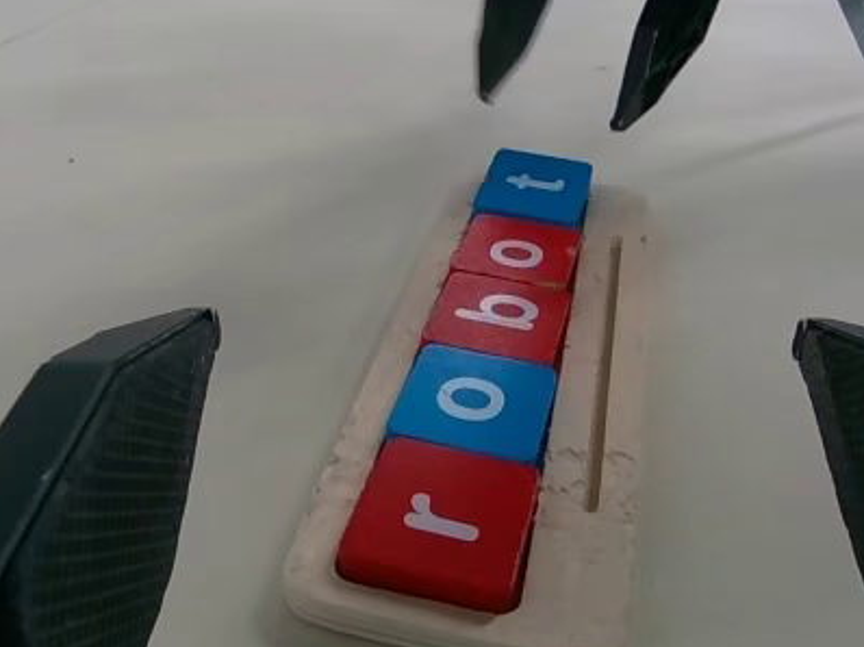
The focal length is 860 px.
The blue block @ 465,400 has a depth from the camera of 0.197 m.
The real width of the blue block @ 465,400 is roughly 0.034 m.
